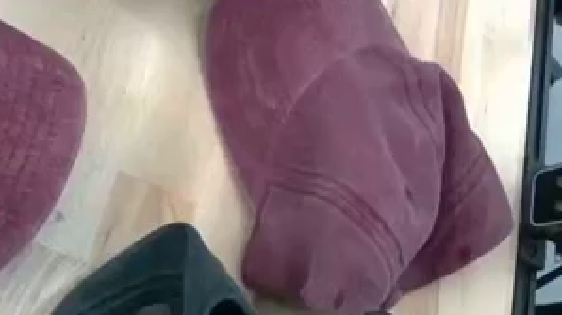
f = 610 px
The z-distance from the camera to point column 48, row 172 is 23.2 cm.
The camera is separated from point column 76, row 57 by 30.0 cm.
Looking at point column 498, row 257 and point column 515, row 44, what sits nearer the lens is point column 498, row 257.
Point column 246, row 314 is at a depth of 22.3 cm.
